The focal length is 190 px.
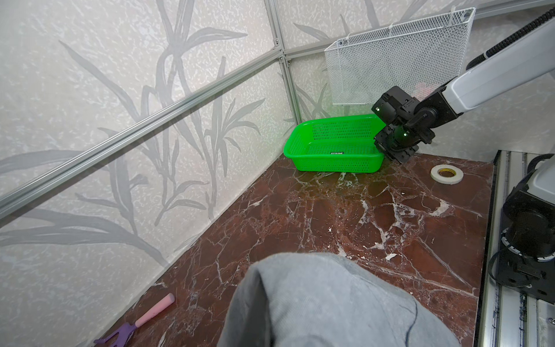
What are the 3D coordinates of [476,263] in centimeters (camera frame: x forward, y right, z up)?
(40.6, 41.9, -17.7)

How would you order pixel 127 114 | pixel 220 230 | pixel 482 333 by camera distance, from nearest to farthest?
pixel 482 333 → pixel 127 114 → pixel 220 230

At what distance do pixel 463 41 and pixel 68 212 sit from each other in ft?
3.400

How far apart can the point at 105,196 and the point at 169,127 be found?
0.799 ft

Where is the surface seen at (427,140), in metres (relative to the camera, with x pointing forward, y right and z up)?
(0.417, 0.324, 0.064)

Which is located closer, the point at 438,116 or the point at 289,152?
the point at 438,116

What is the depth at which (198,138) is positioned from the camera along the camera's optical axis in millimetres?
675

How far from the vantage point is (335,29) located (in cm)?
67.8

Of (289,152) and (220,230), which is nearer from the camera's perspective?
(220,230)

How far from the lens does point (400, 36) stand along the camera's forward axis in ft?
1.774

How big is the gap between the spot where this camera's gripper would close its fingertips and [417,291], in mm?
461

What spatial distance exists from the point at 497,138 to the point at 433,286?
490 millimetres

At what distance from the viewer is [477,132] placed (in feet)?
1.959

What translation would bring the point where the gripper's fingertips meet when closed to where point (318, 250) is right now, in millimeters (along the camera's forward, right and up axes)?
(437, 114, -147)

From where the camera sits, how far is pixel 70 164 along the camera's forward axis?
44.1 centimetres

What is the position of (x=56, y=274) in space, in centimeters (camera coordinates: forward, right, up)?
(47.9, -54.3, -23.5)

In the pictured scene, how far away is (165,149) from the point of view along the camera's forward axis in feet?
1.993

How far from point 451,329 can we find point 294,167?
2.000 ft

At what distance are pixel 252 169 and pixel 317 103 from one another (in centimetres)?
41.5

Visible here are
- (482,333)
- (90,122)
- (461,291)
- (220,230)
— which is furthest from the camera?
(220,230)

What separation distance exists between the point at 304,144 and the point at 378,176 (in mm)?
349

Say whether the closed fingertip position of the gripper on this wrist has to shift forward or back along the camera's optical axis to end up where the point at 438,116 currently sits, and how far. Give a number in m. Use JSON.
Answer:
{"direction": "forward", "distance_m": 0.283}

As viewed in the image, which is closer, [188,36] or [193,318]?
[193,318]

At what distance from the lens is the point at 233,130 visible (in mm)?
772

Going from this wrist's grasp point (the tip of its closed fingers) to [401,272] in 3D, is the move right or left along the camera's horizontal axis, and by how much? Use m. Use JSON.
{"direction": "right", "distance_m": 0.280}

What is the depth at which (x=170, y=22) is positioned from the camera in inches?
21.57

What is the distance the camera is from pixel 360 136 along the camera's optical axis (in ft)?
2.661
